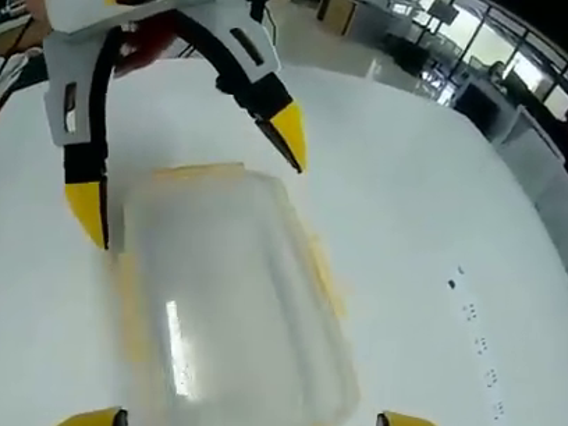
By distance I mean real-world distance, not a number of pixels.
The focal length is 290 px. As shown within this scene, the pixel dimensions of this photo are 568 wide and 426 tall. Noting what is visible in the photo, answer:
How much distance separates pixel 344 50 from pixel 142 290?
13.133 feet

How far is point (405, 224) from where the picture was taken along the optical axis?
336 mm

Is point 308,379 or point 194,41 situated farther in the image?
point 308,379

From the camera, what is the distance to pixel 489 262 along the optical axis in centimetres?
35.9

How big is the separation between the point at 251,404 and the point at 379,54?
481.0 centimetres

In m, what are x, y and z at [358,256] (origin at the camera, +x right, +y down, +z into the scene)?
(0.074, 0.041, 0.282)

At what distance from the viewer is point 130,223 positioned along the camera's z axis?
23.5 centimetres

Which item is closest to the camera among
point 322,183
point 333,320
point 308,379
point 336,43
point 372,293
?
point 308,379

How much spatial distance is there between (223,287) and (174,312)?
0.144ft

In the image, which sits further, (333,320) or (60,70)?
(333,320)

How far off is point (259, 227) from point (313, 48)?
3.469 metres

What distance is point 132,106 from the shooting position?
1.143 feet

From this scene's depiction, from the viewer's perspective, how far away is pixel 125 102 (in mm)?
353

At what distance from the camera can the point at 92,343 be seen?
164 mm

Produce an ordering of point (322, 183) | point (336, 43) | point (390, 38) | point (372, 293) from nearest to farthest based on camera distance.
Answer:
1. point (372, 293)
2. point (322, 183)
3. point (336, 43)
4. point (390, 38)

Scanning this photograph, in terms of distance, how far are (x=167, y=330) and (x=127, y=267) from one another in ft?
0.208

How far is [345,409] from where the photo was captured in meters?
0.186

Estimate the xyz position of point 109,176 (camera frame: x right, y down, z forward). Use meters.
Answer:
(-0.176, -0.046, 0.263)

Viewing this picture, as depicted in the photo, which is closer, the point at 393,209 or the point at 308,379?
the point at 308,379

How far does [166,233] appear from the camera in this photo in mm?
239

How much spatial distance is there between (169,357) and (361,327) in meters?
0.161

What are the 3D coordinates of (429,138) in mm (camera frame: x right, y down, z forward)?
(296, -162, 534)

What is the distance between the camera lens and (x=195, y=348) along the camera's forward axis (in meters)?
0.186
